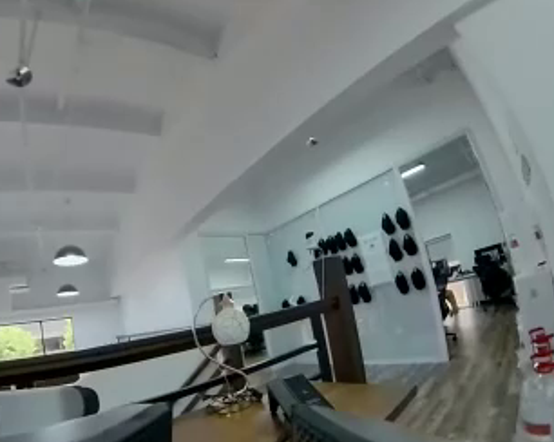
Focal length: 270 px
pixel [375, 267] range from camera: 3.9 metres
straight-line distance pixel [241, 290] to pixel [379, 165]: 3.1 metres
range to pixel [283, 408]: 0.6 metres
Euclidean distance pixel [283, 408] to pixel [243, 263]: 4.5 metres
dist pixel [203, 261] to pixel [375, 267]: 2.6 metres
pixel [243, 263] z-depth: 5.1 metres
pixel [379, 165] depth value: 4.0 metres
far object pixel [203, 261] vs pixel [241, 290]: pixel [241, 290]
